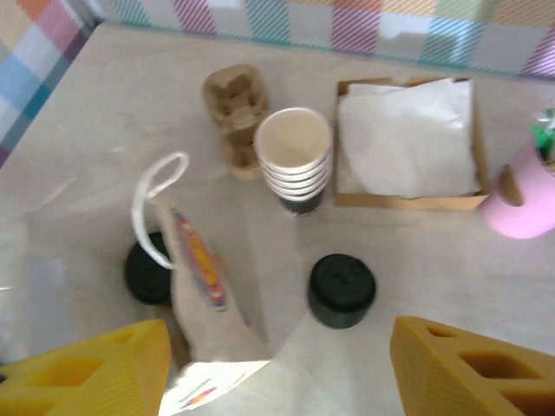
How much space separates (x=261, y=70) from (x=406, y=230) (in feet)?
1.382

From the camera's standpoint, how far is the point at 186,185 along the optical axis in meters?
0.605

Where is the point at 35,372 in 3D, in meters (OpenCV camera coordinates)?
(-0.046, 0.031, 0.065)

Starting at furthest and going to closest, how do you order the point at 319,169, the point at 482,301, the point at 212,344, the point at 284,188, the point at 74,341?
the point at 482,301 > the point at 284,188 > the point at 319,169 > the point at 74,341 > the point at 212,344

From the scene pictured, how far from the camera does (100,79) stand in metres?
0.741

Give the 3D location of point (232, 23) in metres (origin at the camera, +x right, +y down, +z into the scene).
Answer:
(-0.087, -0.398, 0.726)

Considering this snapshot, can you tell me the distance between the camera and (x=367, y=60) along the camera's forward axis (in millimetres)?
667

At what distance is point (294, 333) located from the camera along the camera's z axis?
48.5 centimetres

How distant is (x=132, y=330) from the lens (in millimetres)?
84

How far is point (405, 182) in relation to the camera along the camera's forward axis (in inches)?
20.26

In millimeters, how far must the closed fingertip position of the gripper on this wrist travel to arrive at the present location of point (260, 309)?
427

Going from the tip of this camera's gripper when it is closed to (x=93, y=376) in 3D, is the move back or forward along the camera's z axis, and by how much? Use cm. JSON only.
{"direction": "back", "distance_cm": 2.9}

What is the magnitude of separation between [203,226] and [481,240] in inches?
16.97

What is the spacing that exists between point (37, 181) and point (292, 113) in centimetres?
53.6

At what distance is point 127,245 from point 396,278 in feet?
1.236

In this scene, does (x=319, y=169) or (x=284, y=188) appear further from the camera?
(x=284, y=188)

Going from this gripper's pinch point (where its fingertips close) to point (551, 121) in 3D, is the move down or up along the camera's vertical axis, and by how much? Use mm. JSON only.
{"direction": "up", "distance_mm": 124}

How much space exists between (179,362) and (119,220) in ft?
0.669

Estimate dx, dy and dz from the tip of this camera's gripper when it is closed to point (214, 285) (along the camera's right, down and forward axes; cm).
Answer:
(-6.0, 4.1, 24.9)

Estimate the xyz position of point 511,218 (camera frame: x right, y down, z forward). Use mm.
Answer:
(324, 13, 460)

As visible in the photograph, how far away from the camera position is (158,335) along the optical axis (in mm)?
85

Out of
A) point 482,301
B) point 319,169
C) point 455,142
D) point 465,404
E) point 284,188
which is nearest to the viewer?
point 465,404

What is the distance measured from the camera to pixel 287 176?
1.323 ft

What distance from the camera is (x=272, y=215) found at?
560 millimetres

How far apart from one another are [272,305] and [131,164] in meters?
0.375

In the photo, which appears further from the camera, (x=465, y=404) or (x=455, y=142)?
(x=455, y=142)

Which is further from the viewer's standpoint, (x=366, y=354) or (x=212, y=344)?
(x=366, y=354)
